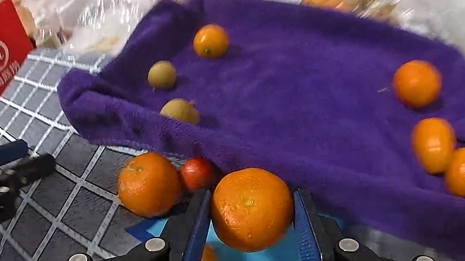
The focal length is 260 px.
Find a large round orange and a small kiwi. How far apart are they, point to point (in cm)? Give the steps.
Large round orange: at (252, 204), depth ≈ 10.2 cm
Small kiwi: at (177, 109), depth ≈ 17.1 cm
Offset across the image ≈ 6.7 cm
Depth offset = 17.1 - 10.2 = 6.9 cm
Straight-line distance = √(offset across the image² + depth offset²) = √(6.7² + 6.9²) = 9.6 cm
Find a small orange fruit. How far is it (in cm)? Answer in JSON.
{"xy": [434, 141], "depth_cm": 14.8}
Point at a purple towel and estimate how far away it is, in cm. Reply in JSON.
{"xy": [300, 101], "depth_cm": 20.7}
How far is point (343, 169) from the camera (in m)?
0.128
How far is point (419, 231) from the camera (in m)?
0.124
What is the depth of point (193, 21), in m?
0.280
